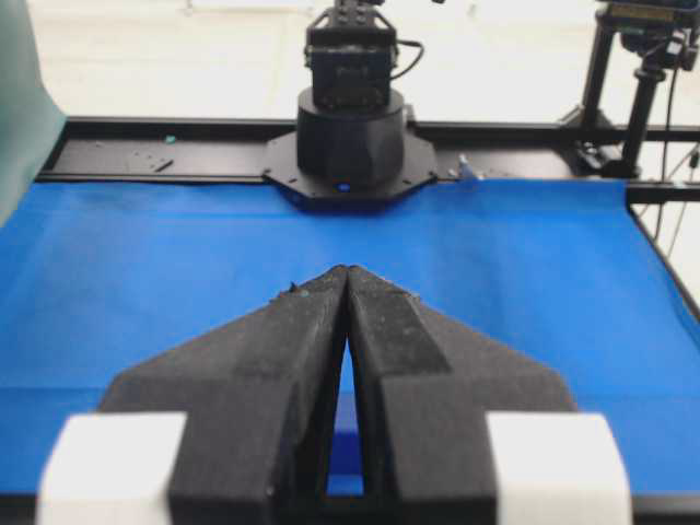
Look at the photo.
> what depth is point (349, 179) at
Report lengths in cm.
76.4 cm
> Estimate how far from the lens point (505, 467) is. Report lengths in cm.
7.2 cm
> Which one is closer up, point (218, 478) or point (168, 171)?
Point (218, 478)
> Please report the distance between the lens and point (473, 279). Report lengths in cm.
66.1 cm
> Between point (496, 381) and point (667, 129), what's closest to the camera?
Point (496, 381)
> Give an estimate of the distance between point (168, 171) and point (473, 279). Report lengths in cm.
40.2 cm
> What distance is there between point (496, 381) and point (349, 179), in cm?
68.7 cm
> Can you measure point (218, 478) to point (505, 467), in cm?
3.0 cm
